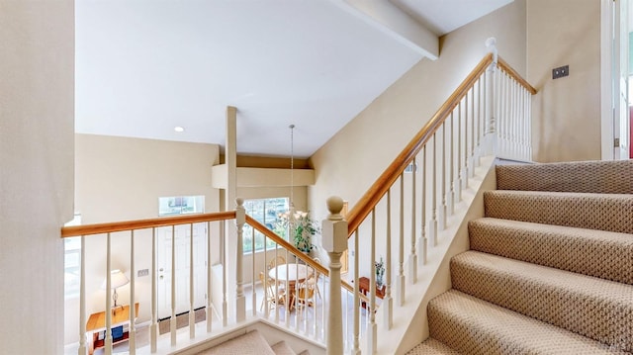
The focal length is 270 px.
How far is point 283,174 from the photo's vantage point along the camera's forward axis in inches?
262

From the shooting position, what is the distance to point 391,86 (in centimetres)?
491

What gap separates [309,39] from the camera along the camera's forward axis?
350cm

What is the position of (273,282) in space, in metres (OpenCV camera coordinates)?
(-0.91, 2.22, 5.67)

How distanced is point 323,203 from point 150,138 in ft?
12.9

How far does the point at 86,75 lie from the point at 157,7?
5.05 feet

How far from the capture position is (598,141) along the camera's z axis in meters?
2.53

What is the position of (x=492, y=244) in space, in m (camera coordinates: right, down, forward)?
(1.03, 0.40, 1.57)

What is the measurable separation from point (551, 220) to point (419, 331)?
1019 mm

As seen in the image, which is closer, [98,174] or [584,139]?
[584,139]

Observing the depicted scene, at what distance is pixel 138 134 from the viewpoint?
4988 mm

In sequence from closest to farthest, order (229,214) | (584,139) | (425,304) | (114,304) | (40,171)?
1. (40,171)
2. (425,304)
3. (229,214)
4. (584,139)
5. (114,304)

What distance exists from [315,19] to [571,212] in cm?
308

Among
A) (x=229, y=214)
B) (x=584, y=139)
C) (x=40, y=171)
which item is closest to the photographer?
(x=40, y=171)

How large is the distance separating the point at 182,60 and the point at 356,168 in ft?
12.2

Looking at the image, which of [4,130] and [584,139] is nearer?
[4,130]

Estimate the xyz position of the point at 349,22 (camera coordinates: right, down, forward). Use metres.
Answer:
(0.42, -1.96, 3.37)

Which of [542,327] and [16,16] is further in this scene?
[542,327]

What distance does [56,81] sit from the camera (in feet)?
3.78

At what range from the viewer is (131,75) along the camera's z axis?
3.53 meters

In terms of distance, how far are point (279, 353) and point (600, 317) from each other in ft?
6.35

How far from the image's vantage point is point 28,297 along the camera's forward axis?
836 mm

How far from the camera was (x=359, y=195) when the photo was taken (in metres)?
5.65
